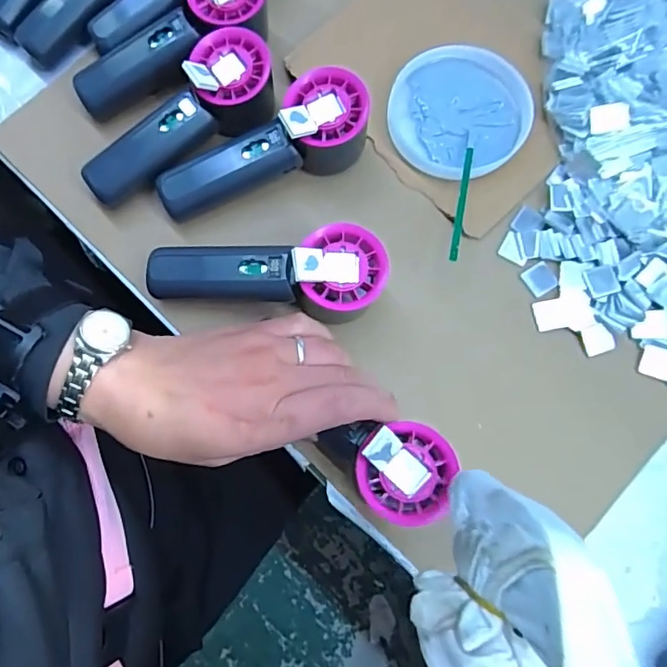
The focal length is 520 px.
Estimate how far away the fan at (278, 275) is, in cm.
34.5
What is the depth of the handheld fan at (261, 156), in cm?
37.5
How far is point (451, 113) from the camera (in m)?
0.379
